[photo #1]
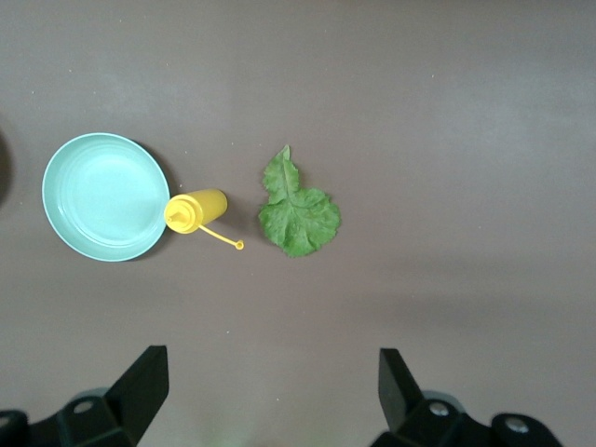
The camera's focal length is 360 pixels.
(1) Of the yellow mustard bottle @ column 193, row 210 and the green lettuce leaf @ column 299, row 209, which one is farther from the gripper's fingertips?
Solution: The green lettuce leaf.
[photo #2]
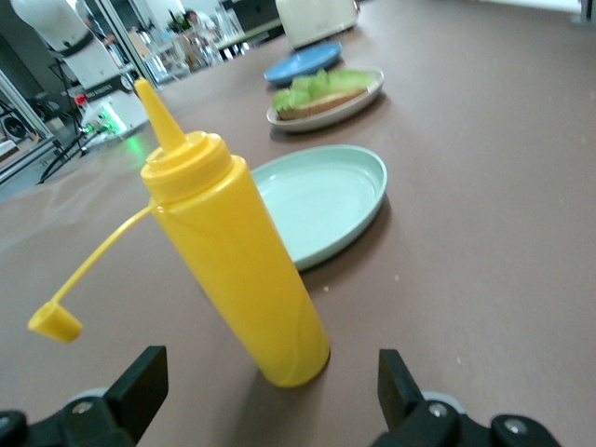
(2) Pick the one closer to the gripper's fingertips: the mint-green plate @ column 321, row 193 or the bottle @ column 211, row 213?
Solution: The bottle.
